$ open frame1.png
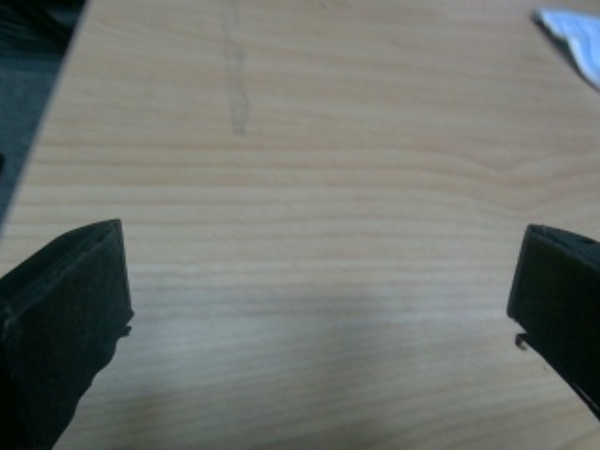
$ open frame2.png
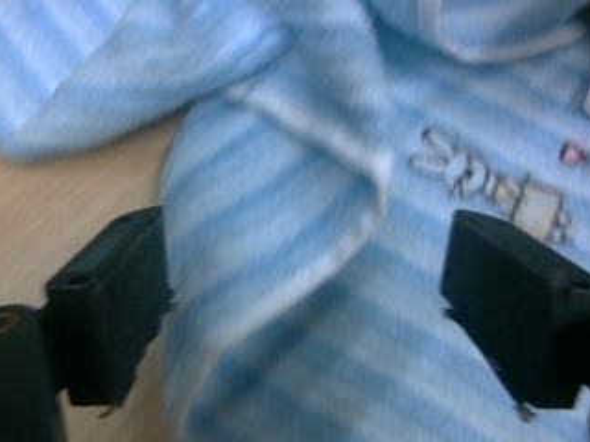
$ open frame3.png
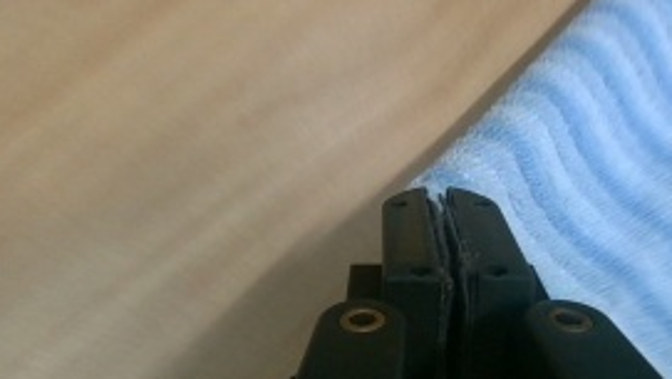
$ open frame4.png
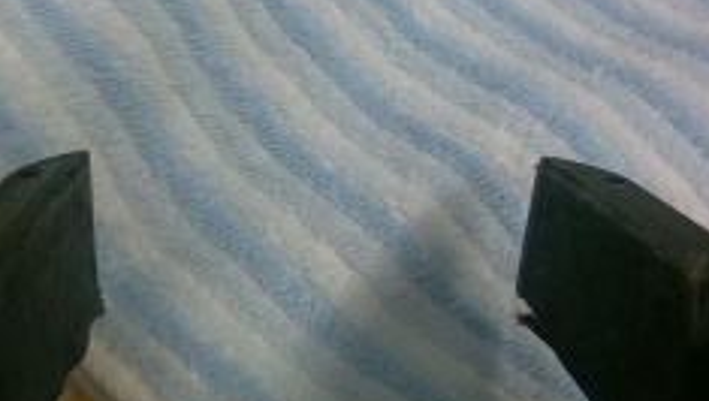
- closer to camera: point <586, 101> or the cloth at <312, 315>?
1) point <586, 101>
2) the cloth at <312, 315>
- 2
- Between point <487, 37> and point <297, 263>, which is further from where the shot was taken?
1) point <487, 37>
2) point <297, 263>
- 1
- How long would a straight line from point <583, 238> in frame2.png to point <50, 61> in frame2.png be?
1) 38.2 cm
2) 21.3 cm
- 2
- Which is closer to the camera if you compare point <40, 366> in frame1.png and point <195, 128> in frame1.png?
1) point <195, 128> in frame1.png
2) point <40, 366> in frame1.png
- 2
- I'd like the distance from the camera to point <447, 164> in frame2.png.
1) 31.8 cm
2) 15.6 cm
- 2
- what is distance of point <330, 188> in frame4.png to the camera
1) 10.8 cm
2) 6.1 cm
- 1
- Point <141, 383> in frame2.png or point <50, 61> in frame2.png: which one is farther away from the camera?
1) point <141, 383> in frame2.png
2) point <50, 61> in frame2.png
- 2
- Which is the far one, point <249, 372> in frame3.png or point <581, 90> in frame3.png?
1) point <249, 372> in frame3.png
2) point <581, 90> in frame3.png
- 2
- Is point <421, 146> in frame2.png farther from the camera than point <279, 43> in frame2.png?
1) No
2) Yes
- 2
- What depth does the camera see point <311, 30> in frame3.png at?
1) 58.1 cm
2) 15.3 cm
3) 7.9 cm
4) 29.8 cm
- 2
